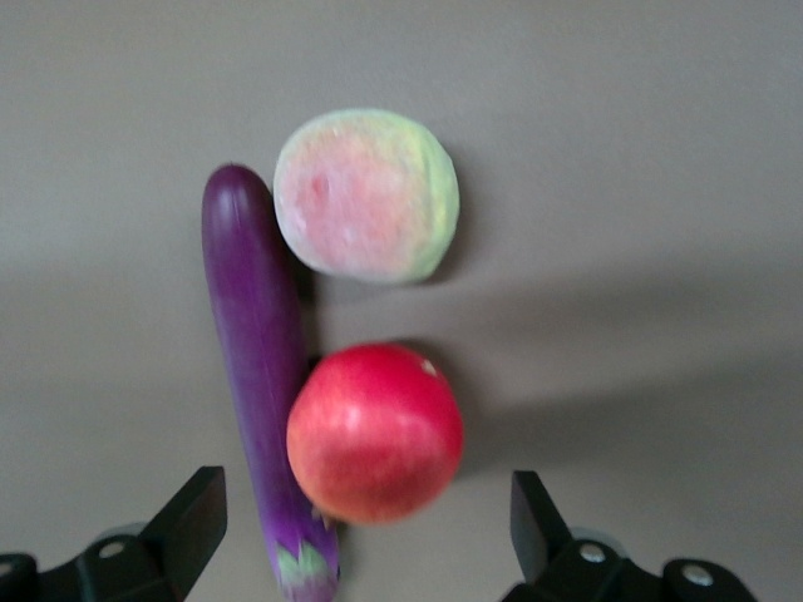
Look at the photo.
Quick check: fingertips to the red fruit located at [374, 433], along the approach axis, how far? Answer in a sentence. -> The red fruit located at [374, 433] lies ahead of the gripper tips, along the gripper axis, by 1.8 centimeters.
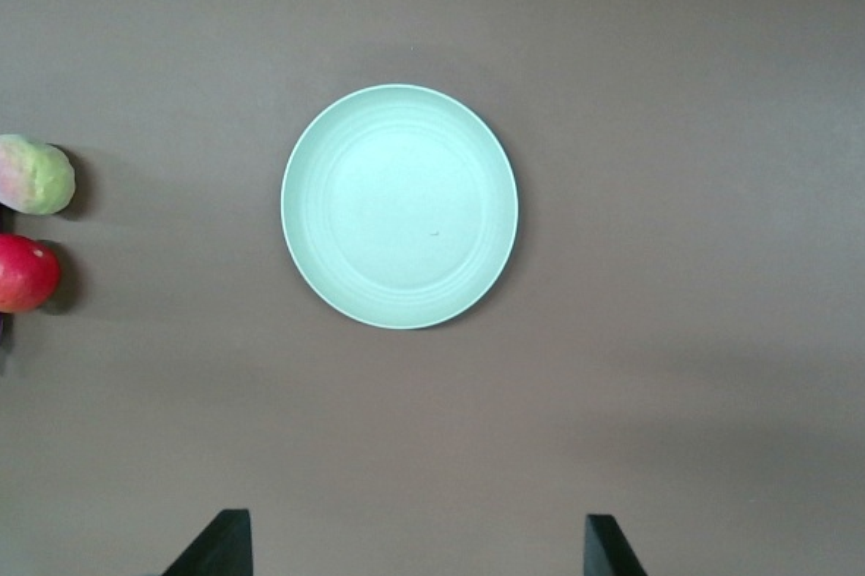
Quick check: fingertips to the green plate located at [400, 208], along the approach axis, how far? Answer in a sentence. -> The green plate located at [400, 208] lies ahead of the gripper tips, along the gripper axis, by 40.2 centimeters.
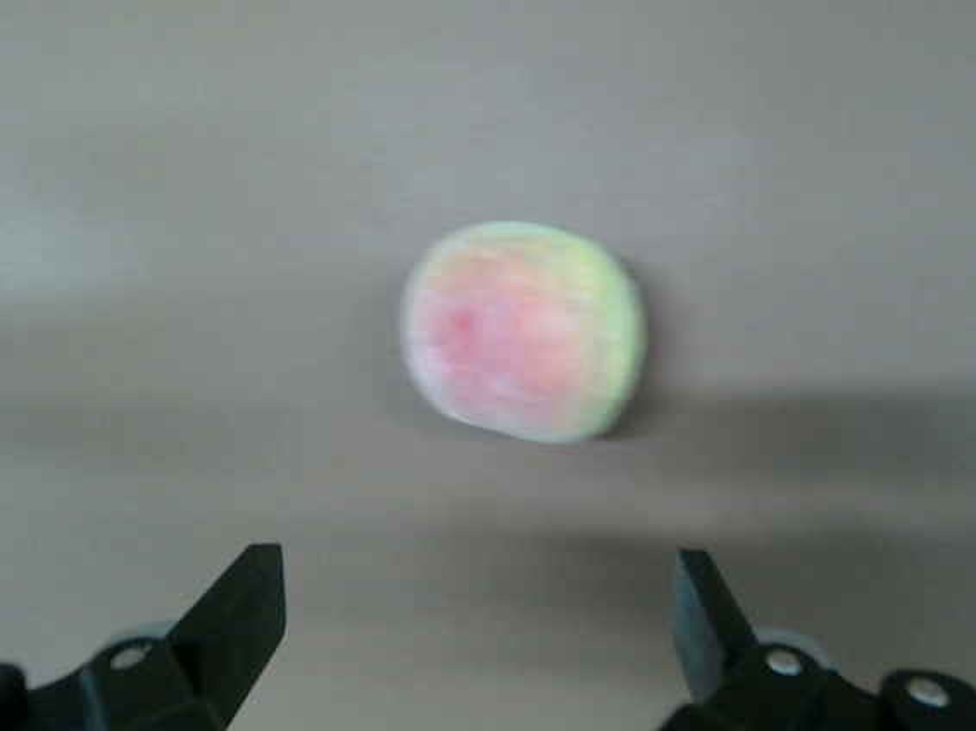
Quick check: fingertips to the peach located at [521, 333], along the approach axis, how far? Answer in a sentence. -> The peach located at [521, 333] lies ahead of the gripper tips, along the gripper axis, by 3.6 centimeters.
